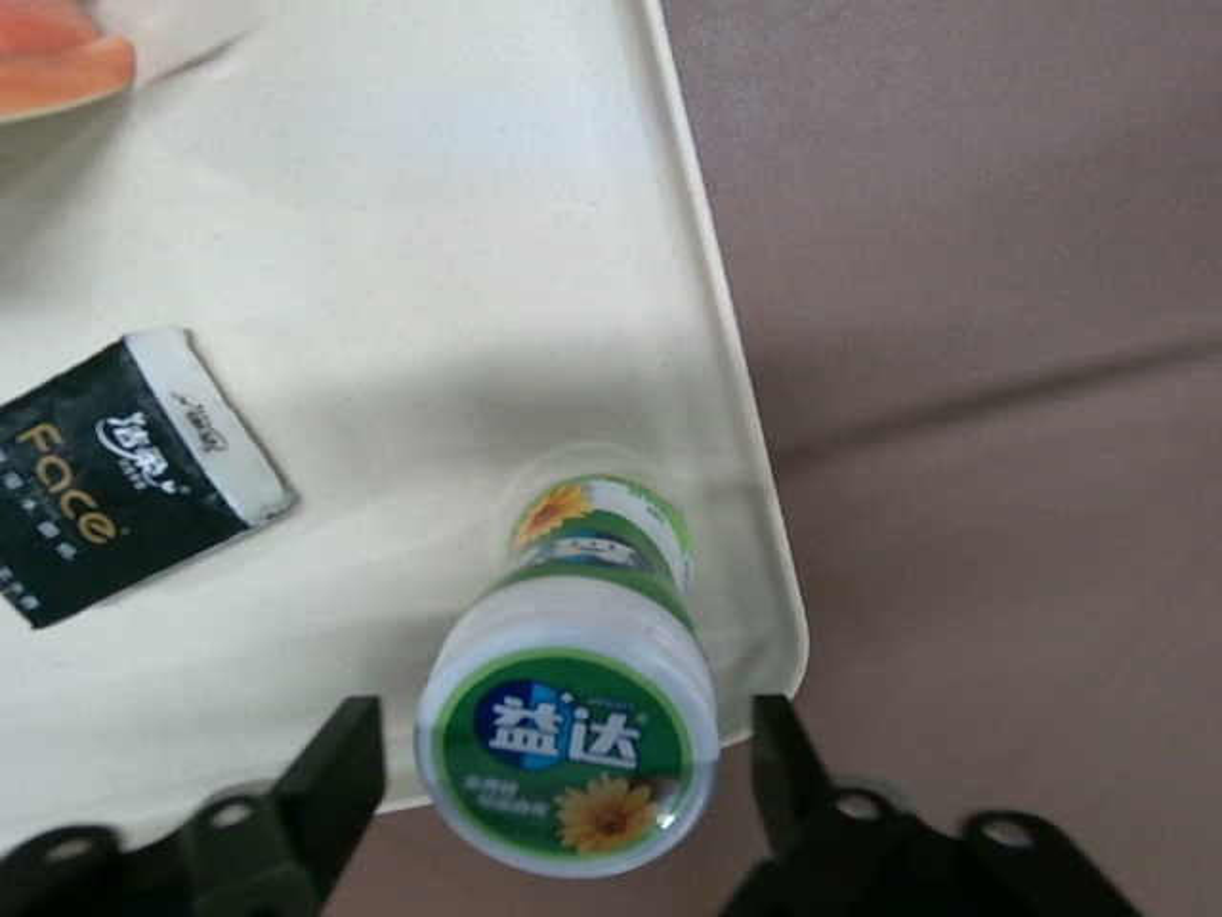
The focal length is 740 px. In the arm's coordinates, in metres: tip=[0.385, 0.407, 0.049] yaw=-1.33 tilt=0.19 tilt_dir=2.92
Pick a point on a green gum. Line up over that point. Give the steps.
Green gum: pixel (568, 738)
Spot straight below the gripper: (573, 712)
Gap right in the image ≈ 0.003 m
Gap up in the image ≈ 0.014 m (measured parallel to the ground, though from here the point appears below the landing spot)
Image right, in the arm's axes = (cos(yaw), sin(yaw)) = (cos(-1.33), sin(-1.33)) = (0.238, -0.971)
Image up, in the arm's axes = (-sin(yaw), cos(yaw)) = (0.971, 0.238)
Move = gap right · image right + gap up · image up = 0.003 · (0.238, -0.971) + 0.014 · (0.971, 0.238) = (0.014, 0.000) m
Goal = tip + move = (0.385, 0.407) + (0.014, 0.000) = (0.399, 0.407) m
Distance to move = √(0.014² + 0.000²) = 0.014 m
Already lined up (within 0.02 m)? 0.014 < 0.02, so yes
